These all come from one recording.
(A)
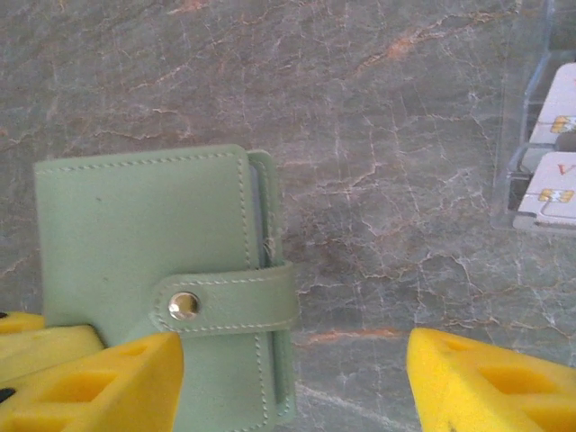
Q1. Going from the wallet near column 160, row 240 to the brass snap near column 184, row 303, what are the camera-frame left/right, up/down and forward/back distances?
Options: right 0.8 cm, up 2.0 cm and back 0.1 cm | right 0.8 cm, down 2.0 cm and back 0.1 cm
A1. right 0.8 cm, down 2.0 cm and back 0.1 cm

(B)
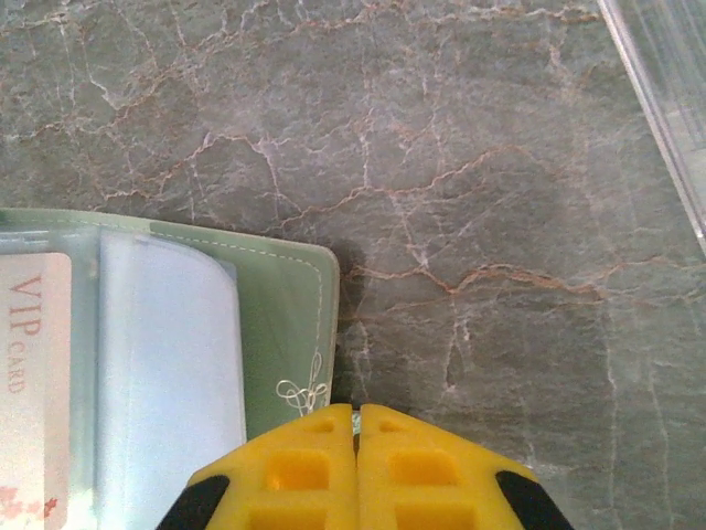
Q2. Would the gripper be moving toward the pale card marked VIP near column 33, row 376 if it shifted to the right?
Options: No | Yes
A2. No

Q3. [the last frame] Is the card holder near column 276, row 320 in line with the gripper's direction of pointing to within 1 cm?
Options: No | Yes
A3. No

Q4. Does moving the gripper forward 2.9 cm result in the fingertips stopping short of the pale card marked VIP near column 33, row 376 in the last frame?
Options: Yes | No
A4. No

